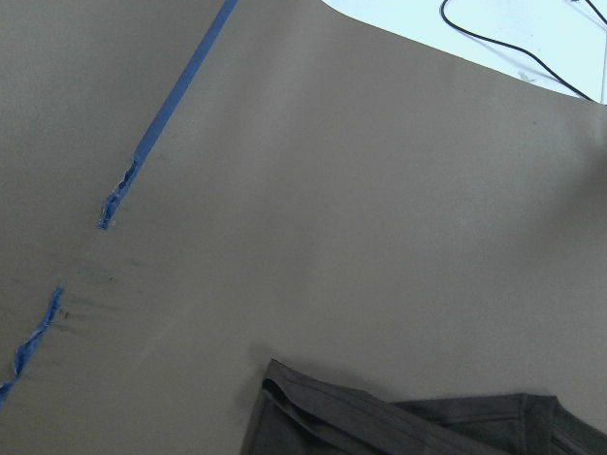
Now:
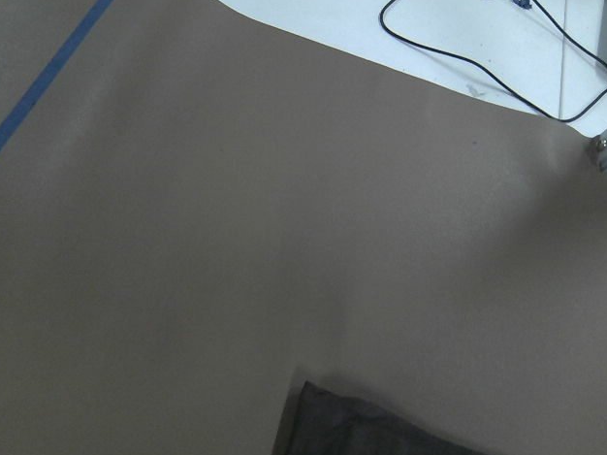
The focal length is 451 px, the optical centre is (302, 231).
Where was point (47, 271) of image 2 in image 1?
[213, 215]
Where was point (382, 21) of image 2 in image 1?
[443, 13]
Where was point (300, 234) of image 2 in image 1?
[397, 193]
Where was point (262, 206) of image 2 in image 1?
[367, 170]
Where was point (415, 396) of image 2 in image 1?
[490, 317]
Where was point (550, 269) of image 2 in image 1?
[596, 226]
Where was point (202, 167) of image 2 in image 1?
[319, 139]
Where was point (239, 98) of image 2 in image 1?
[344, 83]
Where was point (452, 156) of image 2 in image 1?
[516, 134]
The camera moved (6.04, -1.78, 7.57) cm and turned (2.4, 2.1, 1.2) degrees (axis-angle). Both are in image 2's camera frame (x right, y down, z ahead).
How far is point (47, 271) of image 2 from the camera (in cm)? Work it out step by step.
In image 1: (213, 215)
Lens distortion: small
With the camera's turn undone = (213, 215) rotated by (-2.4, -2.1, -1.2) degrees = (196, 236)
Shift in x = 196 − 47 = 149 px
Pixels from centre = 196 − 302 = -106 px
Depth = (focal length × move right − pixels from centre × move ahead) ÷ shift = (451 × 6.04 − (-106) × 7.57) ÷ 149 = (2724.04 − (-802.42)) ÷ 149 = 3526.46 ÷ 149 = 23.7 cm
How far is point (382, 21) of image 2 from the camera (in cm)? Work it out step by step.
In image 1: (443, 13)
Lens distortion: small
With the camera's turn undone = (443, 13) rotated by (-2.4, -2.1, -1.2) degrees = (418, 35)
Shift in x = 418 − 382 = 36 px
Pixels from centre = 418 − 302 = 116 px
Depth = (focal length × move right − pixels from centre × move ahead) ÷ shift = (451 × 6.04 − 116 × 7.57) ÷ 36 = (2724.04 − 878.12) ÷ 36 = 1845.92 ÷ 36 = 51.3 cm
